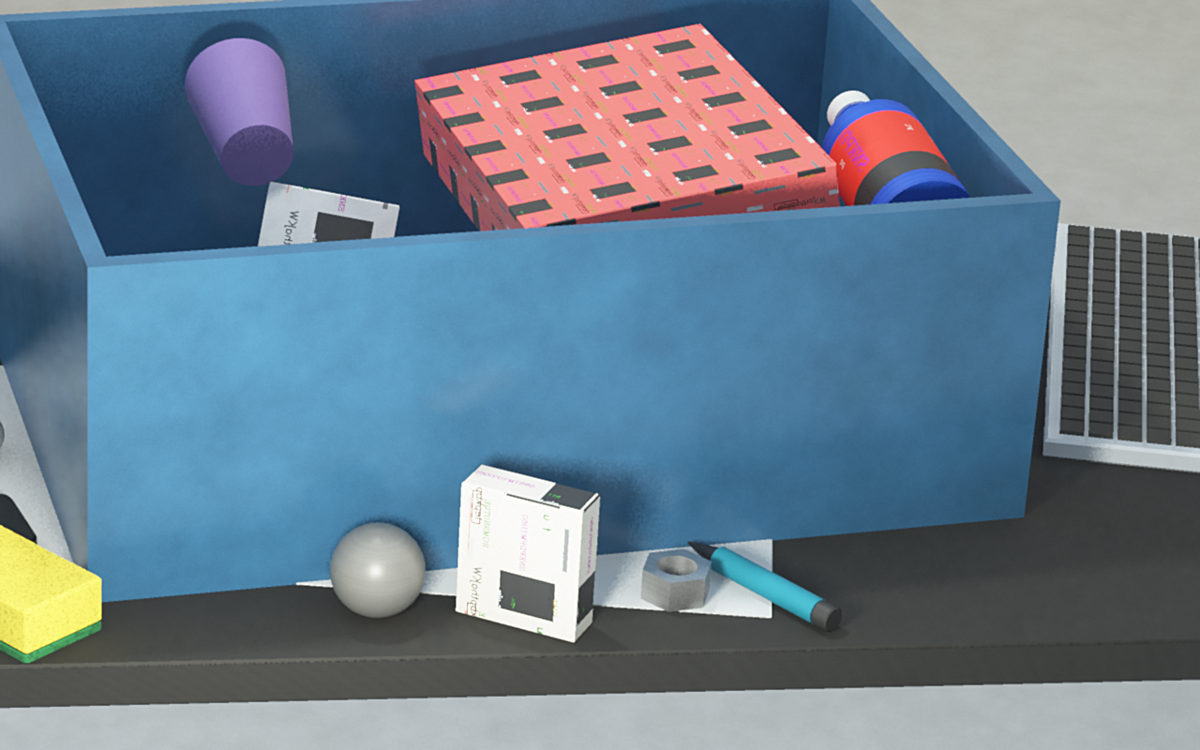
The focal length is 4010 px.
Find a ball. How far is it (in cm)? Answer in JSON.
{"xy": [377, 570], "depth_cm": 235.6}
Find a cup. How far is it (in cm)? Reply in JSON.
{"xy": [243, 109], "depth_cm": 258.5}
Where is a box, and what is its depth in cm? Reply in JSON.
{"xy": [527, 552], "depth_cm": 236.3}
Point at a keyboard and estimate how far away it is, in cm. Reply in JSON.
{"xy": [1124, 349], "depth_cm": 274.6}
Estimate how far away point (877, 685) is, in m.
2.405
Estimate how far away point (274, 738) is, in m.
3.711
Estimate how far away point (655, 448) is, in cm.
245.2
